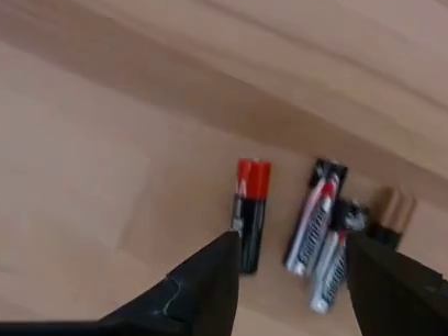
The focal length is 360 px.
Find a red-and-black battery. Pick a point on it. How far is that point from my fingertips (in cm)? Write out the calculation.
Where the fingertips would meet: at (292, 243), depth ~ 10.9 cm
Red-and-black battery: at (249, 211), depth ~ 14.9 cm
Forward = object depth - fingertip depth = 14.9 - 10.9 = 4.0 cm
Right of the fingertips ~ -1.4 cm
Down from the fingertips ~ -0.7 cm
Straight-line distance = sqrt(forward**2 + right**2 + down**2) = sqrt(4.0**2 + (-1.4)**2 + (-0.7)**2) = 4.3 cm
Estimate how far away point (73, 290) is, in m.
0.167
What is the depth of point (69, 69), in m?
0.152
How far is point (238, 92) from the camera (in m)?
0.152
